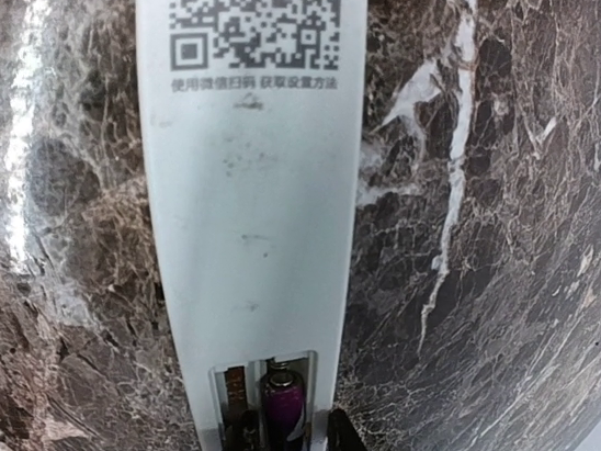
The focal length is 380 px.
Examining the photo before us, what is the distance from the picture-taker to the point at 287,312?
0.232ft

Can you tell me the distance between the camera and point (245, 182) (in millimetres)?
58

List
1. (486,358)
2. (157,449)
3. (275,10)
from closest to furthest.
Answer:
(275,10) → (157,449) → (486,358)

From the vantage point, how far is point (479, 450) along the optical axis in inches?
7.74

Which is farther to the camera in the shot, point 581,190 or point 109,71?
point 581,190

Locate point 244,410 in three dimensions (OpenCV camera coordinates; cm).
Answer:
(-1.4, 4.6, 8.6)

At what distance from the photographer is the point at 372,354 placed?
0.116 metres

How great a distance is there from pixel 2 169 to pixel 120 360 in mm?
57

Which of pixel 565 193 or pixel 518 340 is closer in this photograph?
pixel 565 193

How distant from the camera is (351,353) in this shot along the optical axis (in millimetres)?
113

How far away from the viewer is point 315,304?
0.072 meters

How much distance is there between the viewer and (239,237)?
6.1cm

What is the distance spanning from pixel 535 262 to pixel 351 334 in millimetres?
80

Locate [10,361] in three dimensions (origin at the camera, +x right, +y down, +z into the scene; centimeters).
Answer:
(-8.1, 3.7, 7.8)

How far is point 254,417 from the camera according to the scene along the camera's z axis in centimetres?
8.5

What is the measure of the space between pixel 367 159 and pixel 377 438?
122 mm

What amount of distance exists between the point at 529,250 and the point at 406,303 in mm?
55

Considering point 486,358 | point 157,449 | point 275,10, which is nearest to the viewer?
point 275,10

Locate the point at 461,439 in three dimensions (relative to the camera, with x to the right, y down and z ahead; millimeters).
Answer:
(91, 120, 175)

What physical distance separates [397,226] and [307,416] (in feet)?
0.180

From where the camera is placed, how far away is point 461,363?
5.39 inches

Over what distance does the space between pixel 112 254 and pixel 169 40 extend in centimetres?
5.1

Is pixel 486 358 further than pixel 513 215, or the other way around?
pixel 486 358
